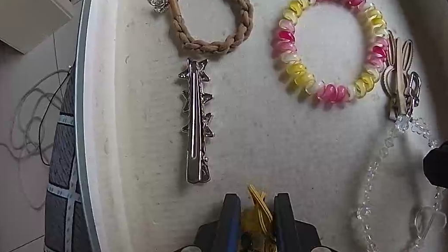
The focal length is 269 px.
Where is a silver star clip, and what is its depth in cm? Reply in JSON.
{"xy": [196, 122], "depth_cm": 13.0}
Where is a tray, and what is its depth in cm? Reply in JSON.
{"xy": [123, 79], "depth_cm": 13.9}
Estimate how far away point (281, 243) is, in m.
0.089
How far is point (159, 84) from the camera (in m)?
0.138
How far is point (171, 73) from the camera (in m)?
0.139
